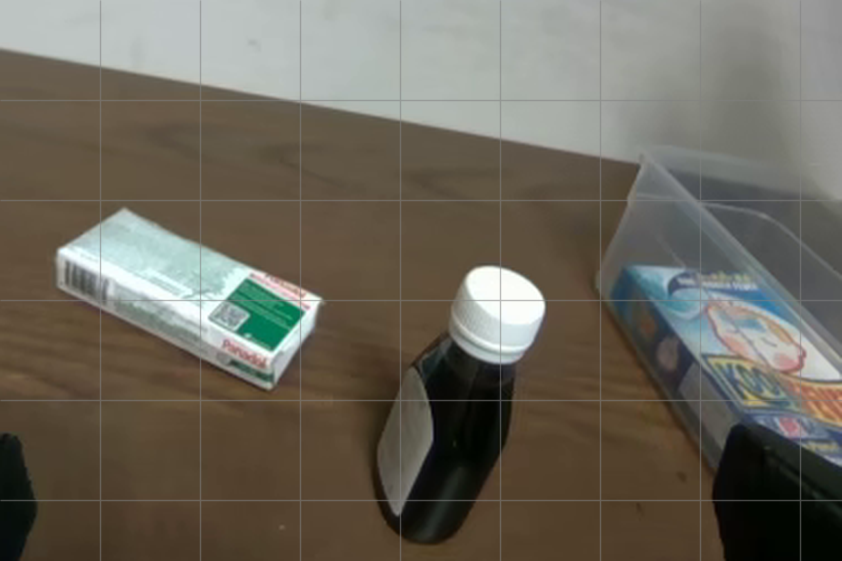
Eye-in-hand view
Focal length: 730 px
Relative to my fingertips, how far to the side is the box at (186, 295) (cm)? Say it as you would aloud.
Left: eight centimetres.
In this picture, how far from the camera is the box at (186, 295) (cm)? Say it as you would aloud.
Thirty-four centimetres.
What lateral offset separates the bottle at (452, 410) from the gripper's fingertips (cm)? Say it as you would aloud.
Right: four centimetres.
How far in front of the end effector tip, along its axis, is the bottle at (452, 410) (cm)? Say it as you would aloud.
Thirteen centimetres.
